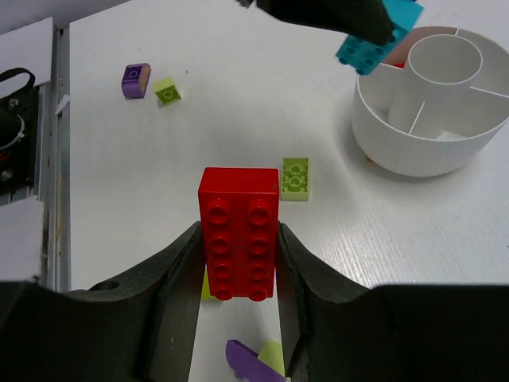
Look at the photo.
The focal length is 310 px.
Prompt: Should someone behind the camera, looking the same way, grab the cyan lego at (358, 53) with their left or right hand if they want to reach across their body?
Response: left

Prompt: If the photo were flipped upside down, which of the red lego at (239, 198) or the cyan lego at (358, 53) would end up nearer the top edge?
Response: the red lego

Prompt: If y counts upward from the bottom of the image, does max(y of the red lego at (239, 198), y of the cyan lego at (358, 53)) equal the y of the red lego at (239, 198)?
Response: no

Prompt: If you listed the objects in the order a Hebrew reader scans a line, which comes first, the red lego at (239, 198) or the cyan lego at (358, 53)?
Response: the cyan lego

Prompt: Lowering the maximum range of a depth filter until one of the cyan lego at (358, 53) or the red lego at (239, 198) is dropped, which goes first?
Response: the cyan lego

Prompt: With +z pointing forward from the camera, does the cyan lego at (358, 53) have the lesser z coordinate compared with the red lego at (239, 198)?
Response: no

